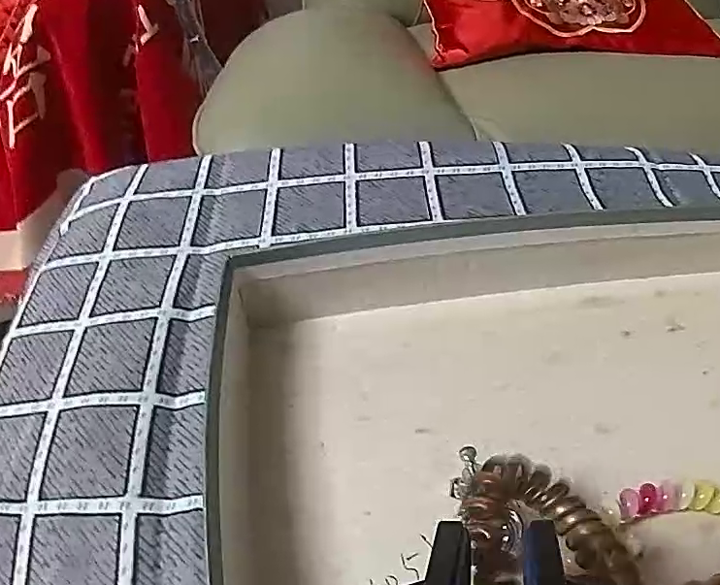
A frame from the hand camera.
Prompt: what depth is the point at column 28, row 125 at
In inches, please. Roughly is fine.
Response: approximately 24 inches

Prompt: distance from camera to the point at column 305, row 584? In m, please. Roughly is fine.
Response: approximately 0.15 meters

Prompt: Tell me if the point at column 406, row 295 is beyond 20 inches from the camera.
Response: no

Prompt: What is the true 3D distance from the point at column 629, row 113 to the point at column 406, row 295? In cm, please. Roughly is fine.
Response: approximately 45 centimeters

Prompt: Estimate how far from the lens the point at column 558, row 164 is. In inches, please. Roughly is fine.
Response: approximately 12 inches

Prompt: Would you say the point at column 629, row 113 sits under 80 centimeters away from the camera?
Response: yes

